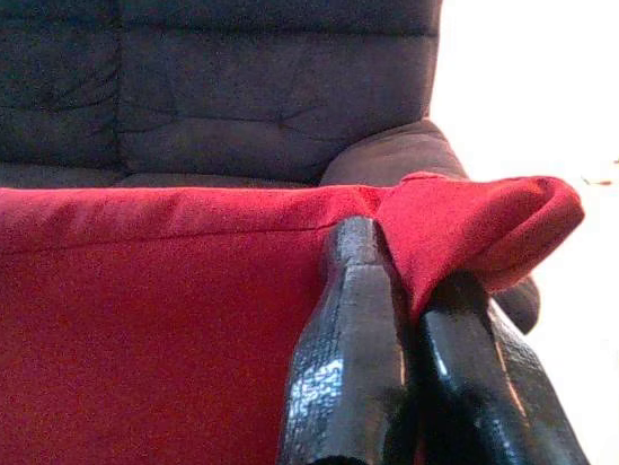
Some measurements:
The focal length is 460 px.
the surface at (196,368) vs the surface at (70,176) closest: the surface at (196,368)
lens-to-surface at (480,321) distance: 6 cm
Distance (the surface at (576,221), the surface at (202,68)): 94 cm
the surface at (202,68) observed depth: 91 cm
